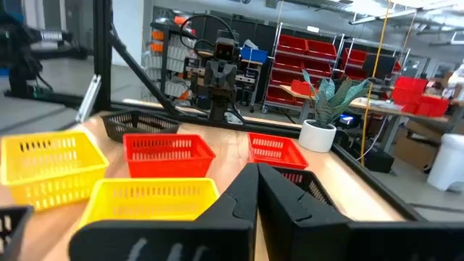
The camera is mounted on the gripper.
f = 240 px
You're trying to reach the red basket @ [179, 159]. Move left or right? left
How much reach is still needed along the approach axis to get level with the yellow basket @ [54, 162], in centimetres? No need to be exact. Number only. 26
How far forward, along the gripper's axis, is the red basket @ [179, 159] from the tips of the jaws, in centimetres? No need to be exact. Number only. 25
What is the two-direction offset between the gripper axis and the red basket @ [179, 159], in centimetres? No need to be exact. 10 to the left, 12 down
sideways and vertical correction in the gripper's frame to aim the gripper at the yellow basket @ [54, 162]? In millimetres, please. 317 to the left, 134 down
